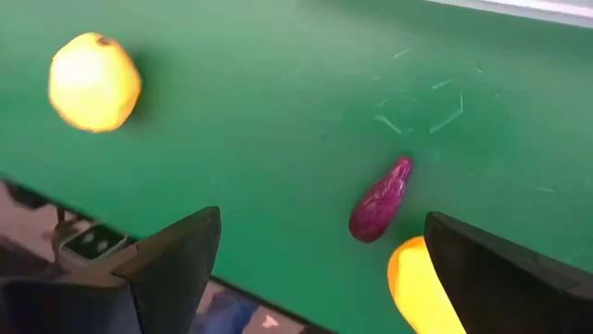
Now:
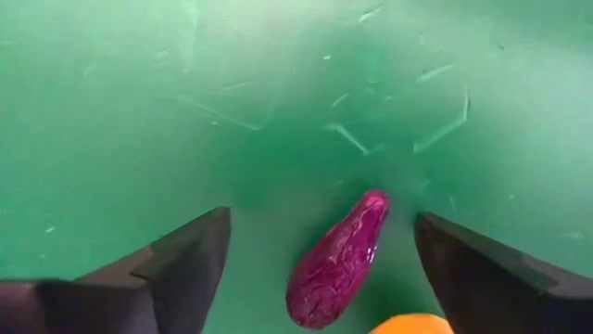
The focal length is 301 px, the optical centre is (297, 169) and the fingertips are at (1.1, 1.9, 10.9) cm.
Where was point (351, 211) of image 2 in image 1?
[390, 168]
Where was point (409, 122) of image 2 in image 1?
[426, 114]
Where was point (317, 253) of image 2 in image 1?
[369, 194]
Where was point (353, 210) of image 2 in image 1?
[391, 167]
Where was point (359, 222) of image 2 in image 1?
[394, 174]
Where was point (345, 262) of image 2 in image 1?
[385, 197]
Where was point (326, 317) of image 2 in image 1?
[374, 234]
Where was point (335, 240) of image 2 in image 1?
[380, 185]
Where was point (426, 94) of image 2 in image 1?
[436, 96]
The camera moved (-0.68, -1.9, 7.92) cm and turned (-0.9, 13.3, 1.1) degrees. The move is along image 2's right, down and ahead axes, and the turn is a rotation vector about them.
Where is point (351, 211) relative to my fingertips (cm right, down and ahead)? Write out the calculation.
Match in image 1: (390, 168)
Lens distortion: small
Without the rotation = (390, 168) rotated by (0.9, -13.3, -1.1) degrees = (317, 162)
Parallax in y = 162 - 211 = -49 px
Pixels from centre = 162 - 169 = -7 px
Depth = (focal length * move down - pixels from centre * move ahead) / parallax = (301 * (-1.9) - (-7) * 7.92) / (-49) = (-571.9 - (-55.44)) / (-49) = -516.46 / (-49) = 10.5 cm
Right of the camera = (x - centre x) * depth / focal length = (351 - 297) * 10.5 / 301 = 1.9 cm
Down from the camera = (y - centre y) * depth / focal length = (211 - 169) * 10.5 / 301 = 1.5 cm
Offset = (right, down, depth) - fingertips = (1.9, 1.5, 10.5) - (1.1, 1.9, 10.9) = (0.8, -0.4, -0.4) cm
Would closing now pinch that exact spot? yes
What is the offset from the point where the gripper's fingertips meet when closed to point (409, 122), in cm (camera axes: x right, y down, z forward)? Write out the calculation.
Match in image 1: (426, 114)
Lens distortion: small
Without the rotation = (426, 114) rotated by (0.9, -13.3, -1.1) degrees = (349, 111)
Parallax in x = 349 - 409 = -60 px
Pixels from centre = 349 - 297 = 52 px
Depth = (focal length * move right - pixels from centre * move ahead) / parallax = (301 * (-0.68) - 52 * 7.92) / (-60) = (-204.68 - 411.84) / (-60) = -616.52 / (-60) = 10.3 cm
Right of the camera = (x - centre x) * depth / focal length = (409 - 297) * 10.3 / 301 = 3.8 cm
Down from the camera = (y - centre y) * depth / focal length = (122 - 169) * 10.3 / 301 = -1.6 cm
Offset = (right, down, depth) - fingertips = (3.8, -1.6, 10.3) - (1.1, 1.9, 10.9) = (2.7, -3.5, -0.6) cm
Would closing now pinch that exact spot? no
